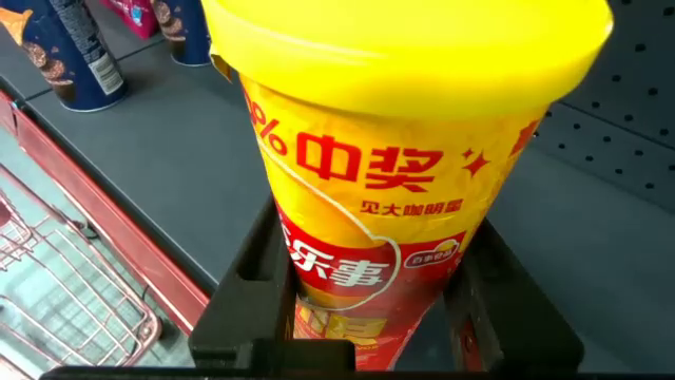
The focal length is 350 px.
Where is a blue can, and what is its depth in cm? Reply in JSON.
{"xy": [53, 27], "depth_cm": 28.5}
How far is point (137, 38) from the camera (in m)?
0.441
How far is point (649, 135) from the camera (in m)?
0.280
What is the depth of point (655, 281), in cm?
26.1
